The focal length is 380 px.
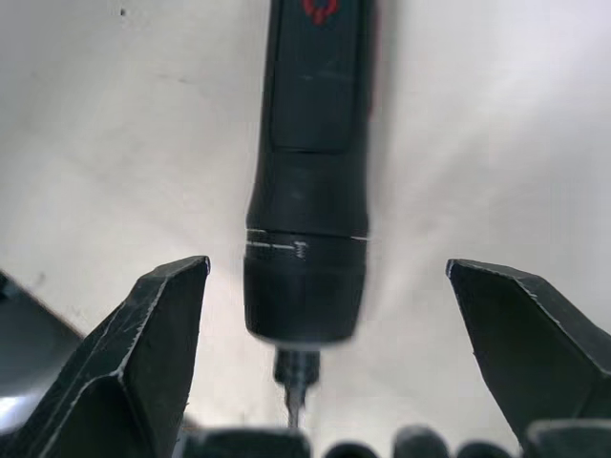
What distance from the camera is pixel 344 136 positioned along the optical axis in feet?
0.355

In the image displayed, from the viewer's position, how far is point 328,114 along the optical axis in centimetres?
10.7

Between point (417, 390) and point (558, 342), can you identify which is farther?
point (417, 390)

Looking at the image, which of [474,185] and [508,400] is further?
[474,185]

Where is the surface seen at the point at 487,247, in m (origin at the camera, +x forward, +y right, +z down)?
(0.130, 0.063, 0.007)

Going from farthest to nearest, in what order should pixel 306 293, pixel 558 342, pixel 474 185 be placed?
pixel 474 185 → pixel 306 293 → pixel 558 342

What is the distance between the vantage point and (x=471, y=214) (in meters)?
0.131

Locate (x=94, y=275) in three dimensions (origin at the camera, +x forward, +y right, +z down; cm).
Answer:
(14.2, -8.2, 1.8)

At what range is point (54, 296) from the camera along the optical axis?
143 mm

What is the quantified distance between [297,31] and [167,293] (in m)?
0.080

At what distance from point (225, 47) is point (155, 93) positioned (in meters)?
0.032

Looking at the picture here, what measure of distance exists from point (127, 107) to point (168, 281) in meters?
0.094

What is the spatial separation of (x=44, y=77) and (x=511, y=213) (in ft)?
0.595

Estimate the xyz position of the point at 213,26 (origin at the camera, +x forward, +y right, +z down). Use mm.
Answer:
(138, -35, -75)

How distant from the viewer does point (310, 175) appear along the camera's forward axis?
0.348 feet

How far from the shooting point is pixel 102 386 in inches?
2.24

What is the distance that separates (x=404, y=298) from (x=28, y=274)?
0.143m

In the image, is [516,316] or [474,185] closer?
[516,316]

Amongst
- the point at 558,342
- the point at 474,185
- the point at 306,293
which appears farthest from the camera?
the point at 474,185

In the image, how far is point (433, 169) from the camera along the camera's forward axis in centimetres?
13.2

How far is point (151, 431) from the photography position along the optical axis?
0.063m

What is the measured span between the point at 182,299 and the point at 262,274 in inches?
1.05

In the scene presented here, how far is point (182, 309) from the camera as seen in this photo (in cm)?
8.4
